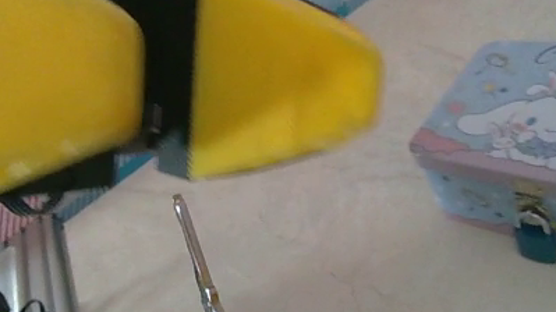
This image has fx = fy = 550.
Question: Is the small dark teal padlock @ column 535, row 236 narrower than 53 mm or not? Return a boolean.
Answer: True

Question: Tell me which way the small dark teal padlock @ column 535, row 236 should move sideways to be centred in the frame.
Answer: Left

